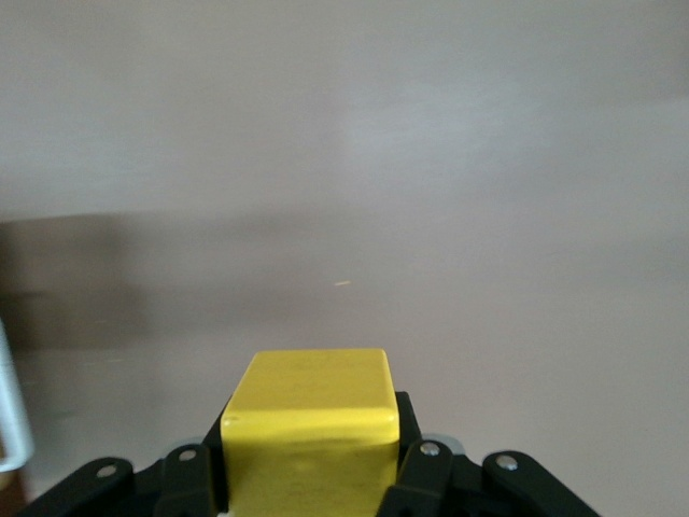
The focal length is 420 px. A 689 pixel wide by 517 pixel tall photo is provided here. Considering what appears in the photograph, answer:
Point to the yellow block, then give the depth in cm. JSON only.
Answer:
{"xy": [309, 432], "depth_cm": 11.6}

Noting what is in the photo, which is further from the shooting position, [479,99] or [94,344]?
[94,344]

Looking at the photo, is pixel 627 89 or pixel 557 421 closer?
pixel 627 89

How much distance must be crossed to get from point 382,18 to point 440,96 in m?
0.105

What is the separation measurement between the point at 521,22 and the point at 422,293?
1.063 feet

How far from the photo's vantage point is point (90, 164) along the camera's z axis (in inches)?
19.18

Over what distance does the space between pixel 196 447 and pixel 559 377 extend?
1.777 ft

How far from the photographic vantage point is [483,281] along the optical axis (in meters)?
0.514

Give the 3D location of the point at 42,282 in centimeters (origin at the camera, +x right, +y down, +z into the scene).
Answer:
(-38.3, 2.8, 51.8)

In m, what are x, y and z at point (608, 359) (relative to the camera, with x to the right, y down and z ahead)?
(0.339, 0.128, 0.535)

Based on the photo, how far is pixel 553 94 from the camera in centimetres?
46.7

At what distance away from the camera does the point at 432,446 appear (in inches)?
4.55

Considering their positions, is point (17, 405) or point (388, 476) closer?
point (388, 476)

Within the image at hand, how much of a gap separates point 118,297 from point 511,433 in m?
0.545

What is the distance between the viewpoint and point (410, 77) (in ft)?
1.523

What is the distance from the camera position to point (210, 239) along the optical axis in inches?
19.93

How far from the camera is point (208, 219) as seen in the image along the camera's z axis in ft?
1.644

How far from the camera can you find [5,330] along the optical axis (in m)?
0.531
